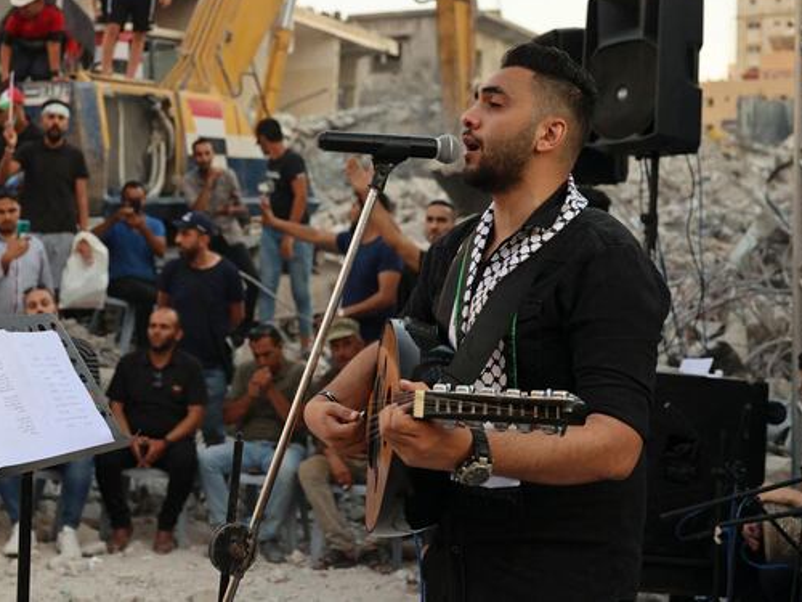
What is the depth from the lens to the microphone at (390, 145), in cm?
321.7
